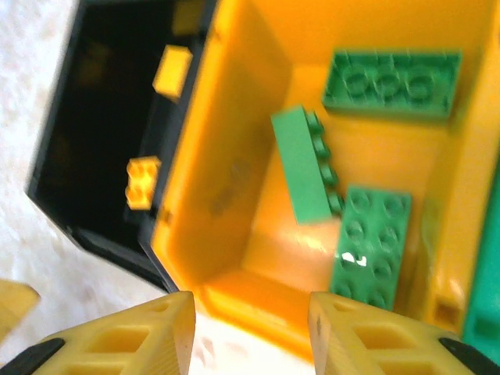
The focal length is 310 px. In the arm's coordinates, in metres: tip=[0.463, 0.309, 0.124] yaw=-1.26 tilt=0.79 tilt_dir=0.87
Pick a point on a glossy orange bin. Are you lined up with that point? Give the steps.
Glossy orange bin: pixel (234, 195)
Going straight down, the gripper lands at: (330, 280)
Error right in the picture ≈ -0.044 m
Error up in the picture ≈ 0.048 m
Picture right, in the arm's axes = (cos(yaw), sin(yaw)) = (cos(-1.26), sin(-1.26)) = (0.306, -0.952)
Picture up, in the arm's axes = (-sin(yaw), cos(yaw)) = (0.952, 0.306)
Move = error right · picture right + error up · picture up = -0.044 · (0.306, -0.952) + 0.048 · (0.952, 0.306) = (0.032, 0.057) m
New position = tip + move = (0.463, 0.309) + (0.032, 0.057) = (0.495, 0.366) m
Distance to move = √(0.032² + 0.057²) = 0.065 m
Lined up (within 0.02 m)? 0.065 ≥ 0.02, so no
